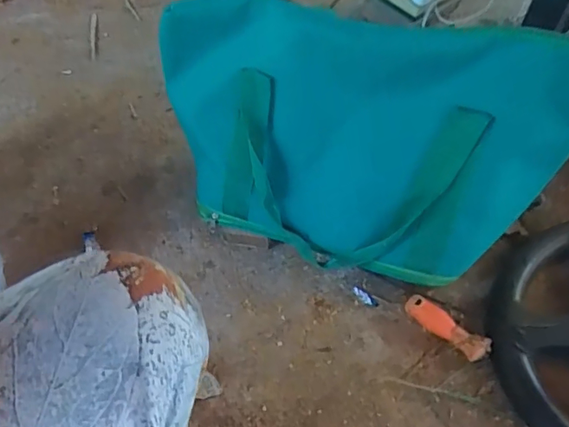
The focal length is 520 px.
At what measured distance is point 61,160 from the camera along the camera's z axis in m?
0.852

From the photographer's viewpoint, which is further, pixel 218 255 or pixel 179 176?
pixel 179 176

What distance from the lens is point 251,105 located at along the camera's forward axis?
657 millimetres

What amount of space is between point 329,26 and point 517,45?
0.652 ft

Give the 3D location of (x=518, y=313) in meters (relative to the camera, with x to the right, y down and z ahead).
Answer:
(0.293, 0.128, 0.683)

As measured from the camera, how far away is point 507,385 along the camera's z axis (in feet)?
2.131

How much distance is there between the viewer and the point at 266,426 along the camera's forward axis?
0.600 meters

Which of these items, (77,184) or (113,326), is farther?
(77,184)

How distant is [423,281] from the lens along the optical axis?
706 mm

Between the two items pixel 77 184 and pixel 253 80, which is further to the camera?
pixel 77 184

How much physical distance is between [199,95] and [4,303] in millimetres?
435

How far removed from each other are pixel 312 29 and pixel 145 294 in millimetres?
432

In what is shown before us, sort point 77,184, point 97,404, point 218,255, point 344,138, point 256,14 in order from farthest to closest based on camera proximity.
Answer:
point 77,184
point 218,255
point 344,138
point 256,14
point 97,404

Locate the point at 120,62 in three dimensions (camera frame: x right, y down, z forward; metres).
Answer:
(-0.324, -0.295, 1.032)

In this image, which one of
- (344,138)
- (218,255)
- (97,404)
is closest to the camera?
(97,404)

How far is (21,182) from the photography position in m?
0.825

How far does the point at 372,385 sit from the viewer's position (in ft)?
2.083

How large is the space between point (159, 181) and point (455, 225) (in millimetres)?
445

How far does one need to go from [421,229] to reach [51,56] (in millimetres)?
827

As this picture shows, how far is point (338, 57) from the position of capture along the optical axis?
63.0 cm

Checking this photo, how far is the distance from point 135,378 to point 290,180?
0.455 meters

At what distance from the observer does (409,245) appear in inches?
26.78

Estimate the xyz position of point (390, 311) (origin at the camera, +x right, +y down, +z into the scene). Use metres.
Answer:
(0.139, 0.132, 0.705)
